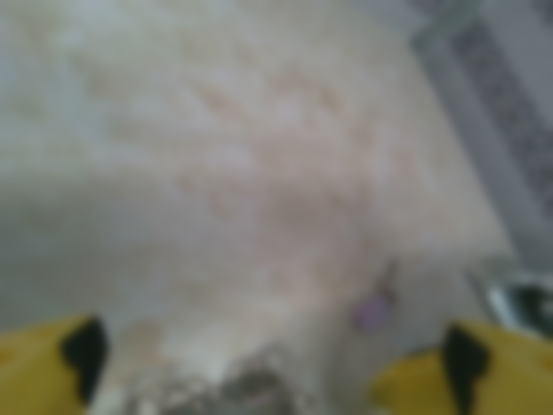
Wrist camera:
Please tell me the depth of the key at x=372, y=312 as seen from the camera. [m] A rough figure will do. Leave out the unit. 0.28
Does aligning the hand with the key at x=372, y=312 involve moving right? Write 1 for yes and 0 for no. 1
